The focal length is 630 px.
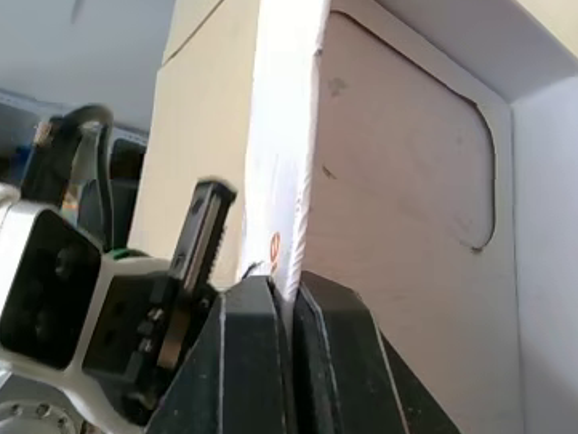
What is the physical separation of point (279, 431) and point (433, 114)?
12.4 centimetres

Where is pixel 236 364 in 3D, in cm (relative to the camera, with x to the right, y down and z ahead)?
(-0.6, 1.6, 6.7)

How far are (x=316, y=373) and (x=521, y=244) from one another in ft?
0.418

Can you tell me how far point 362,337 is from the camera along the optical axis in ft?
0.233

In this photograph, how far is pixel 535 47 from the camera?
0.602 feet

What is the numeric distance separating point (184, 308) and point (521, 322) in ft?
0.320

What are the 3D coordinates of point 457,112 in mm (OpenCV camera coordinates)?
(44, -27, 176)

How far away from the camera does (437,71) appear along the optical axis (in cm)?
17.3

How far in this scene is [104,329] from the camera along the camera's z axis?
0.192 m

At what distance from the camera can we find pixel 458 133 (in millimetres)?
174

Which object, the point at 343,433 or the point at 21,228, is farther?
the point at 21,228

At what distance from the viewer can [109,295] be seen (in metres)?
0.196

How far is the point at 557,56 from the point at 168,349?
5.52 inches

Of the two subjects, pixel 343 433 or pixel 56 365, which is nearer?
pixel 343 433

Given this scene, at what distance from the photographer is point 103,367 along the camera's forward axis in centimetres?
18.6

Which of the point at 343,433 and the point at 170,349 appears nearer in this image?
the point at 343,433

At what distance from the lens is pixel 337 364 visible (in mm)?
66

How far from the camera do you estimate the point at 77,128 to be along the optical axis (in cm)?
19.9

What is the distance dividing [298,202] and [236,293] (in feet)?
0.053

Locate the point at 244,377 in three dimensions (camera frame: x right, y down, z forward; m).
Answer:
(-0.005, 0.017, 0.065)

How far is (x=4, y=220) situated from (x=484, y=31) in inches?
5.37
